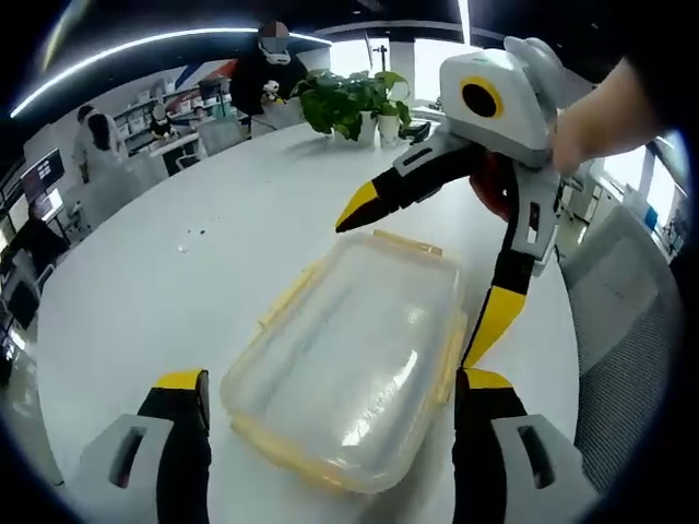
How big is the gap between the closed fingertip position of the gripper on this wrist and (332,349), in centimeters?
7.7

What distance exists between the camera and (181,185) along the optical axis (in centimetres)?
58.2

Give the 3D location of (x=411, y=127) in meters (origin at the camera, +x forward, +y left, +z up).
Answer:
(0.809, -0.286, 0.572)

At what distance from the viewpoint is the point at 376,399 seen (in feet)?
0.53

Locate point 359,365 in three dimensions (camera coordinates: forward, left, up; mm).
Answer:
(185, -15, -86)

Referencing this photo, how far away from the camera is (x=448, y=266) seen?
27.4 cm

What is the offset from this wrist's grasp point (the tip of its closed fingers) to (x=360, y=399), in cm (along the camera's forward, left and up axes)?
(3.7, -1.7, -5.6)

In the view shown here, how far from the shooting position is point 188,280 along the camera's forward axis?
26.7 centimetres

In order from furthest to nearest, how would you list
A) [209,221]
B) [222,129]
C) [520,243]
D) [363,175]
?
[222,129] > [363,175] > [209,221] > [520,243]

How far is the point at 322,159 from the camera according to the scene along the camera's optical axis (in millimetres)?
599

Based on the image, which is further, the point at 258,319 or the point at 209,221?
the point at 209,221

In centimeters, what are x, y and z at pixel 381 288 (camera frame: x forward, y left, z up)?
(25.1, -4.3, -2.6)

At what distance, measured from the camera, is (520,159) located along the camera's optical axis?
4.08 inches

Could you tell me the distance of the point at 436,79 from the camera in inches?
142.00

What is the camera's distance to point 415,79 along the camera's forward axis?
3.83 meters

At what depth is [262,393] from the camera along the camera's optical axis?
6.48 inches

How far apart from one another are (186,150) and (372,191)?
316.6 cm

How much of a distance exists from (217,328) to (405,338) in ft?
0.63

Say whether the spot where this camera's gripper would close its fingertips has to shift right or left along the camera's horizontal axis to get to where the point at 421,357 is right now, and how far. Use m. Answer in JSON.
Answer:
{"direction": "right", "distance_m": 0.073}

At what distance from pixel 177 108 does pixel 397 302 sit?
5.58 meters

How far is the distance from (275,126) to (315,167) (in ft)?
3.22

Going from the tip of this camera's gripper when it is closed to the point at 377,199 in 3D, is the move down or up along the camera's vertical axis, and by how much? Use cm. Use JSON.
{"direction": "up", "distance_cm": 10.3}

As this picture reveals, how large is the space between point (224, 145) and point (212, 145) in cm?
15.1

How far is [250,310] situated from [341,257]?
0.13 meters

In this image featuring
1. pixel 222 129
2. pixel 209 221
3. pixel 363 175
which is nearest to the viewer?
pixel 209 221

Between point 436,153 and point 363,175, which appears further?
point 363,175

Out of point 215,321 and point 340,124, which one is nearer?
point 215,321
